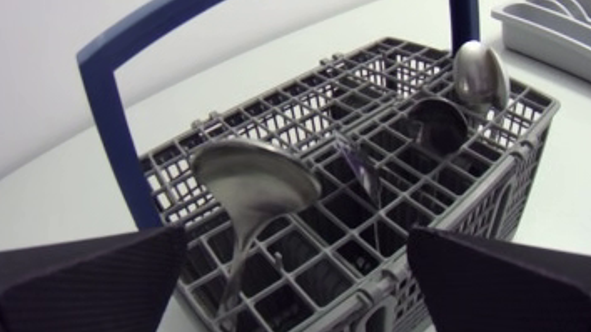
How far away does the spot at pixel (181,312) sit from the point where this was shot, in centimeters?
It's roughly 25.9 cm from the lens.
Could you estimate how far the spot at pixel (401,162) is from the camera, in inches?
It's 6.6 in away.
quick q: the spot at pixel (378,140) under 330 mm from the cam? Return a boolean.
True
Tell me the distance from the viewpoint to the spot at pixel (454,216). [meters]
About 0.138 m from the camera.
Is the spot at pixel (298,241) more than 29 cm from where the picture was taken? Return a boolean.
False
